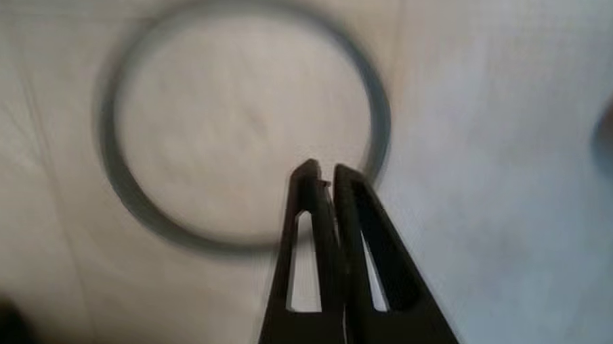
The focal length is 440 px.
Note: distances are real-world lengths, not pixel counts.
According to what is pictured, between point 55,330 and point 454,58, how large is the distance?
1.688 feet

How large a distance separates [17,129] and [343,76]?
0.933 feet

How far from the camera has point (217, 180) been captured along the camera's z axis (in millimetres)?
416

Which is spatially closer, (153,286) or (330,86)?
(330,86)

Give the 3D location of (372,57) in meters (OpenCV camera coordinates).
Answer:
(0.055, -0.096, 0.373)

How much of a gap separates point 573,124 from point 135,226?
439 mm

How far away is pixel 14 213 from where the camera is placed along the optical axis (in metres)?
0.409

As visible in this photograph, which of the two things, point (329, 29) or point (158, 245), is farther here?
point (158, 245)

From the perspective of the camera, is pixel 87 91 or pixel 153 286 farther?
pixel 153 286

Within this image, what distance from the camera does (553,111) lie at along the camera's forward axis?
0.416 metres

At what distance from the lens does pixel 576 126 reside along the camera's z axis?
16.78 inches

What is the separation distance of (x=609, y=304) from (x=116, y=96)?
2.067ft

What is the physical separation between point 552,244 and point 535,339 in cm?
16.7

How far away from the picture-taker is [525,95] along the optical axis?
40.5 centimetres

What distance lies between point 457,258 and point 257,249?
0.227 metres

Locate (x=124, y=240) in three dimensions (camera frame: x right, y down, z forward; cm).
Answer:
(-18.5, 7.0, 43.7)

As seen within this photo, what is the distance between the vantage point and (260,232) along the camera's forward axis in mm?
452

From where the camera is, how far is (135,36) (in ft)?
1.139

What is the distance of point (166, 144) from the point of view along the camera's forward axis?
393mm

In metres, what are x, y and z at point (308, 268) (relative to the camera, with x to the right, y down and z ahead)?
(0.002, 0.108, 0.483)

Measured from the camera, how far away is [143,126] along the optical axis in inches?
15.03
